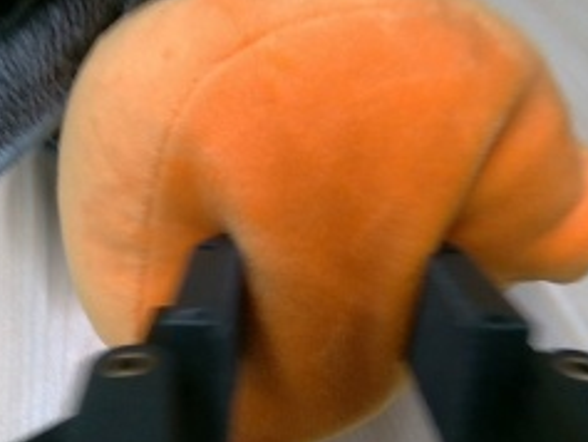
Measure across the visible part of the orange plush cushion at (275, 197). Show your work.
Actual size ≈ 9.5 cm
Endpoints: (92, 319), (520, 35)
Apparent size = sqrt((520 - 92)^2 + (319 - 35)^2) = 514 px
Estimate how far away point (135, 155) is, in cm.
8.8
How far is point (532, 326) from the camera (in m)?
0.071
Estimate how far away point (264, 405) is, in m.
0.097
